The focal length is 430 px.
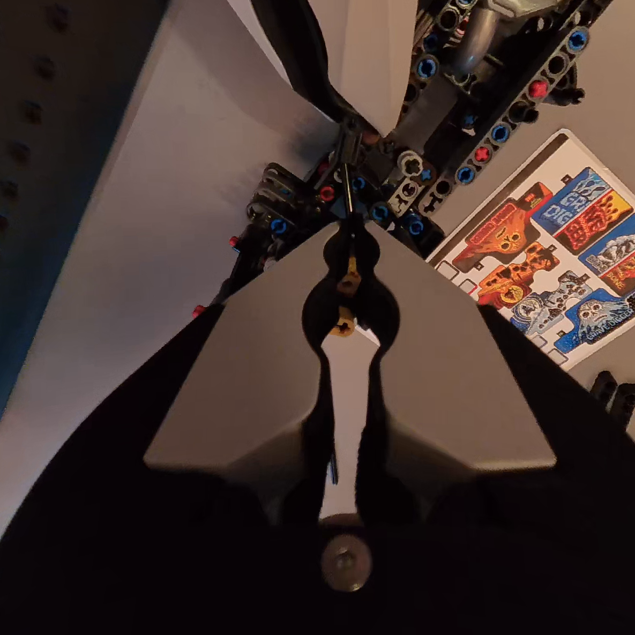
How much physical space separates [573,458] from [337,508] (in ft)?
1.007

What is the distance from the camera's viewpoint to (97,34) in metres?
0.164

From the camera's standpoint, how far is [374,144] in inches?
5.20

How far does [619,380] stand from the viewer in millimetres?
236

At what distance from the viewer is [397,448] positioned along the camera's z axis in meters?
0.073

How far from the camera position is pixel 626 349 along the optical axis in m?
0.224

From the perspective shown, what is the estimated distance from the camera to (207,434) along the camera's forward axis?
0.072 m

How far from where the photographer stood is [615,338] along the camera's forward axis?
0.221 meters

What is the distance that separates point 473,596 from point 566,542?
0.016 metres

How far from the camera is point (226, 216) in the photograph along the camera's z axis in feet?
0.729

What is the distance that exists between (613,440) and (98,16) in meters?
0.210

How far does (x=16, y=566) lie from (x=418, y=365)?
0.062 m

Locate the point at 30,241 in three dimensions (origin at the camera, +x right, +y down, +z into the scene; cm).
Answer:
(-14.4, -4.1, 23.0)

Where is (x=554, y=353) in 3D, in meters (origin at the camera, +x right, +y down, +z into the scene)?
(0.132, 0.019, 0.233)

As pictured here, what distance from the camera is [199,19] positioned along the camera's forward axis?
170 mm

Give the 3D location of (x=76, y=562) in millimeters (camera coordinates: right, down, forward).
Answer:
(-29, 29, 59)
